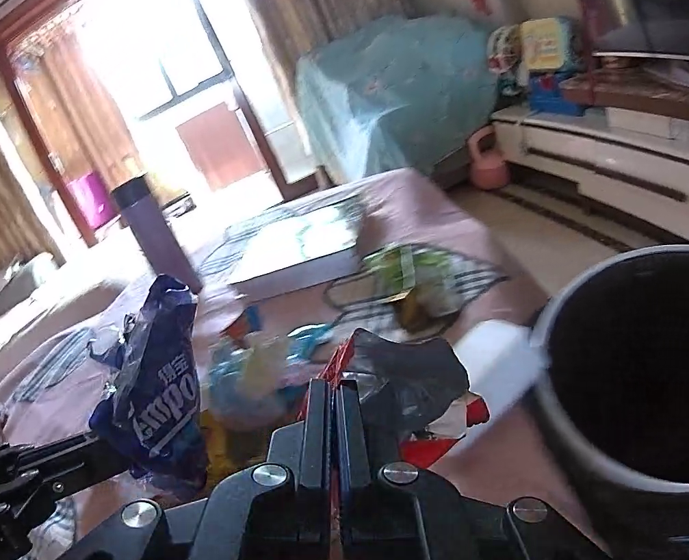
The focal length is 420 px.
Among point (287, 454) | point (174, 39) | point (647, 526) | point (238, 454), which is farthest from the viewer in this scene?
point (174, 39)

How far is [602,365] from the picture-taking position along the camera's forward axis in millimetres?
282

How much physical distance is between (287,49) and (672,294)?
2.413 m

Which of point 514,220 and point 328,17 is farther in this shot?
point 328,17

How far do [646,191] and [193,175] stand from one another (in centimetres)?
358.4

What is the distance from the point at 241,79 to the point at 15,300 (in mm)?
1961

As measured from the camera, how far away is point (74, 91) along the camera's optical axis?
2.983 meters

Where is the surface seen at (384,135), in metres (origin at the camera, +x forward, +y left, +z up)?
(1.544, -0.155, 0.552)

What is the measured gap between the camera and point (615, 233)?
3.606 ft

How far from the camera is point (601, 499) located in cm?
15.2

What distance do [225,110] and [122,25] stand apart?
4.308ft

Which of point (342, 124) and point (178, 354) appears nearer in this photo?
point (178, 354)

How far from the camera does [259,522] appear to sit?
69mm

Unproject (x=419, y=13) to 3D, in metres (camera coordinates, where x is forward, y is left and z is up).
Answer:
(2.198, -0.480, 1.639)

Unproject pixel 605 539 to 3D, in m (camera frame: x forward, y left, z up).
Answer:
(0.147, -0.128, -0.125)

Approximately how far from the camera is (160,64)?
3203 mm

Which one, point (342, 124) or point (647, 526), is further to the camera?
point (342, 124)

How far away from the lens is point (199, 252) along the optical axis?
756 mm

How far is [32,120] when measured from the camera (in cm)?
201.3

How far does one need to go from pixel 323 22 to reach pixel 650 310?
2.481 m

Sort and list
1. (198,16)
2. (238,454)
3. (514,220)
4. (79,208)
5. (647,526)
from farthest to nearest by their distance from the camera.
(79,208) → (198,16) → (514,220) → (238,454) → (647,526)

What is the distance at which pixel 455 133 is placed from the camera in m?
1.585

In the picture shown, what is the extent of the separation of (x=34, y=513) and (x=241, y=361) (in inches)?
7.33
